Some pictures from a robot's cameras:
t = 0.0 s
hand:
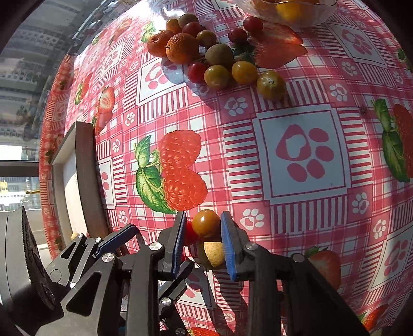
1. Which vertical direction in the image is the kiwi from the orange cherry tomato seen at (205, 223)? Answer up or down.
Up
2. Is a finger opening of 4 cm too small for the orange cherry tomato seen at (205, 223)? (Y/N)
N
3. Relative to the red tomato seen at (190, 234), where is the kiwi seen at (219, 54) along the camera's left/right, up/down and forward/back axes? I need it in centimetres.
2.4 cm right, 14.8 cm up, 1.9 cm back
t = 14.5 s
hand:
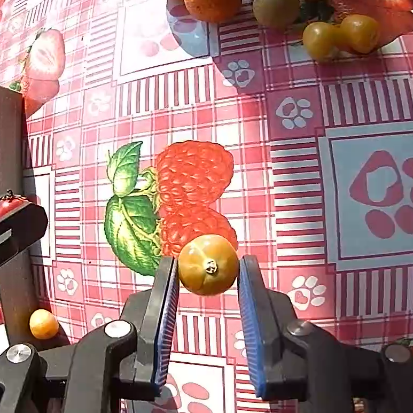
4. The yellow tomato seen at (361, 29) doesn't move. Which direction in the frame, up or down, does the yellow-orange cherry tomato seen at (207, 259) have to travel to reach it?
Up
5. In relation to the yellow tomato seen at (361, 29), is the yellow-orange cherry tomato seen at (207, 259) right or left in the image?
Left
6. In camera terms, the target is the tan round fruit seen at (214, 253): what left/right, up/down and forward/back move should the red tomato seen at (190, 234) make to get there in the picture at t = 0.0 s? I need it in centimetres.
1.9 cm right, 1.6 cm down, 0.4 cm back
